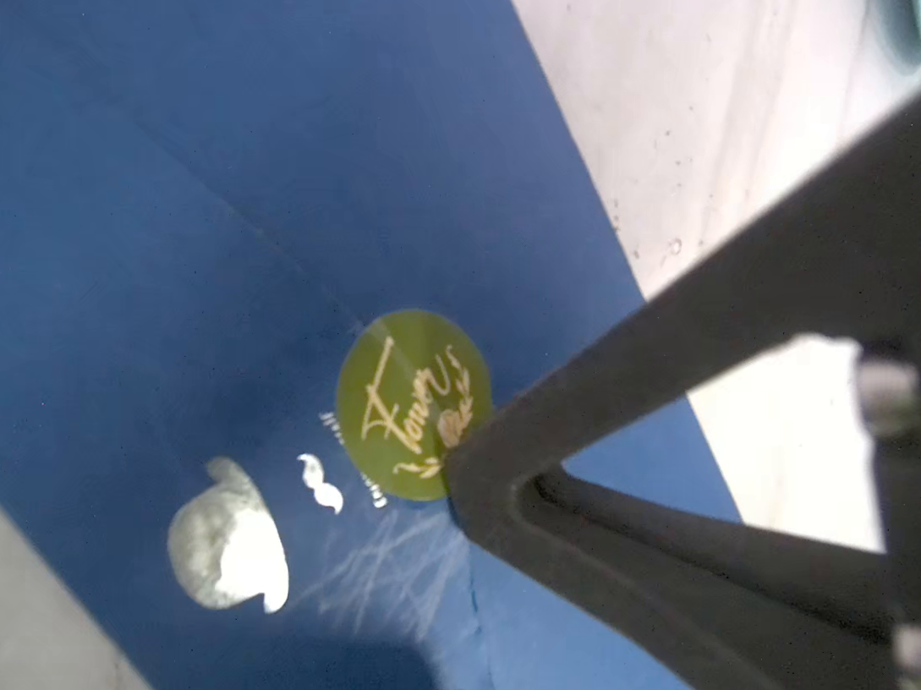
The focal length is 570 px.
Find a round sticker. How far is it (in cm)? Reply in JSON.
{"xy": [416, 386], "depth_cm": 9.7}
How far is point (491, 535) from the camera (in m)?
0.089
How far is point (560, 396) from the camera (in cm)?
7.1
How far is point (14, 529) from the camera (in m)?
0.073
